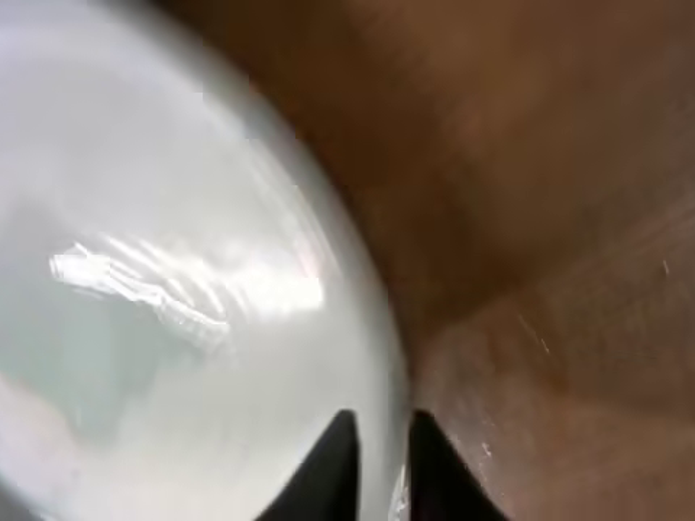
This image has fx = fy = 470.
Depth to point (272, 458), please. A rough figure will do. Answer: ~13 centimeters
Let me know the depth of point (81, 313). A rough figure will do. Answer: ~14 centimeters
Which of these two is further from the camera: point (191, 246), point (25, 294)? Answer: Point (25, 294)
Would point (614, 304) be more than 5 centimeters from the camera in this shot? Answer: Yes
Next, the distance between point (25, 294) and point (81, 313). A rough figure will do. Answer: ~2 centimeters
Using depth, how far is point (272, 458) from point (614, 304)? A rough figure will do. Answer: ~10 centimeters
Give me the range from the camera to point (158, 122). A rough figure will do. Answer: ~11 centimeters
